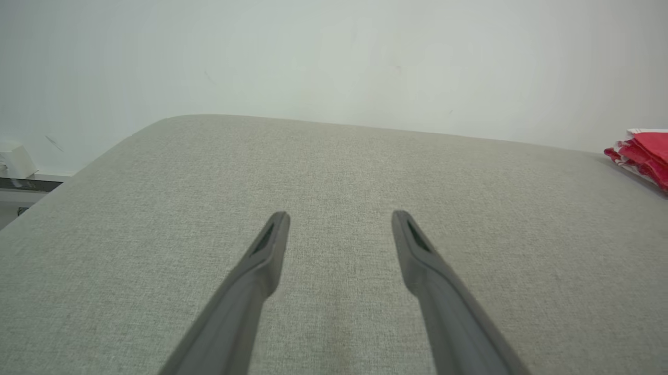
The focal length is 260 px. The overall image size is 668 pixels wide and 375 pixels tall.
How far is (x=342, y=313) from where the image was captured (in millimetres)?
171

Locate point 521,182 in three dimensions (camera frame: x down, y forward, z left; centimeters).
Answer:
(-0.6, 31.7, -23.6)

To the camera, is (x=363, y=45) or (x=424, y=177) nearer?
(x=424, y=177)

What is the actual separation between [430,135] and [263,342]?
1.332ft

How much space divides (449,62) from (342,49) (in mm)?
247

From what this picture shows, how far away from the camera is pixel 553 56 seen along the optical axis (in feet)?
1.896

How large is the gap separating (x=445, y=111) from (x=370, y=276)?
1.894 ft

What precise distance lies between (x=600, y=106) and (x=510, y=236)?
717 millimetres

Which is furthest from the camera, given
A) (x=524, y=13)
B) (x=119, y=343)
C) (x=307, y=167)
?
(x=524, y=13)

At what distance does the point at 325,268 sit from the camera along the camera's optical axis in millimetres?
195

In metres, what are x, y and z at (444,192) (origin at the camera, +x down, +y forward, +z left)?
(0.005, 0.282, -0.122)

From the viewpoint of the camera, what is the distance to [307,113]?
25.18 inches

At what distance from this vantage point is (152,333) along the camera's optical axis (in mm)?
151

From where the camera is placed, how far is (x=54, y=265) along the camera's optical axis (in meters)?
0.183

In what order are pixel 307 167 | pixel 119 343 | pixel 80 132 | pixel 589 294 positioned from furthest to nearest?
pixel 80 132 → pixel 307 167 → pixel 589 294 → pixel 119 343

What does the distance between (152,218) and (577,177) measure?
532 millimetres

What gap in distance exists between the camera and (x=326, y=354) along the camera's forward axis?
15.2cm

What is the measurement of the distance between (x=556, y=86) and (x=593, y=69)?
92 millimetres

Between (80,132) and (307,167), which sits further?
(80,132)

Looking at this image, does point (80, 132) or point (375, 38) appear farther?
point (80, 132)

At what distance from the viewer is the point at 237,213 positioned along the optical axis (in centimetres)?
23.3

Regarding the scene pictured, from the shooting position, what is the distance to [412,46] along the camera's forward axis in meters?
0.567

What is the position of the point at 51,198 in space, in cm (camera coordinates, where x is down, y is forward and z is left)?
(1.1, 25.4, 30.0)
